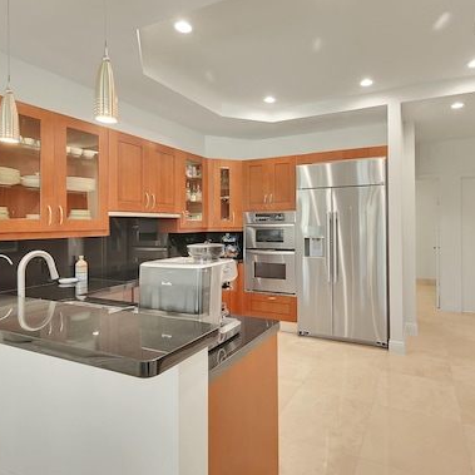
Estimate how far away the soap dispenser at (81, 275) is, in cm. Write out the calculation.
Endpoints: (81, 255), (81, 295)
Physical size ≈ 33.6 cm
Apparent size = 295 - 255 = 40 px
Focal length ≈ 330 px
Depth = focal length * physical size / apparent size = 330 * 33.6 / 40 = 277.2 cm
